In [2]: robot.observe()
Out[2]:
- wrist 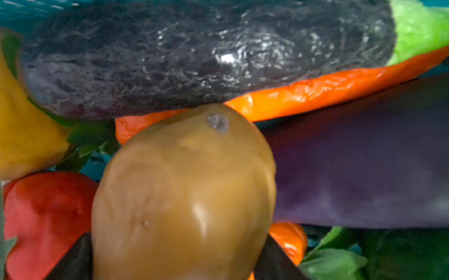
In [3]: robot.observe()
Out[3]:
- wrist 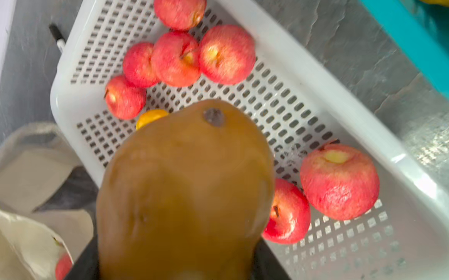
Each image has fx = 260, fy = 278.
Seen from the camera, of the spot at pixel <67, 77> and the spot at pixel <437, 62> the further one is the spot at pixel <67, 77>.
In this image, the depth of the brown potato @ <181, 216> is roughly 7.3 cm.
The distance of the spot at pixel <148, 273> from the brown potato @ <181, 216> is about 1.7 cm.
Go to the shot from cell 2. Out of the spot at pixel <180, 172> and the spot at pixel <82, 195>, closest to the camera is the spot at pixel <180, 172>.
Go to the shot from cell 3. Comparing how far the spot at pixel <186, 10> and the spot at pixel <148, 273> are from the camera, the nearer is the spot at pixel <148, 273>.
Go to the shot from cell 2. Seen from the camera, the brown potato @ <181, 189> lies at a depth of 7.3 cm.
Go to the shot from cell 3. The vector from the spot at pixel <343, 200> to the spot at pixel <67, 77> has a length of 31.6 cm.
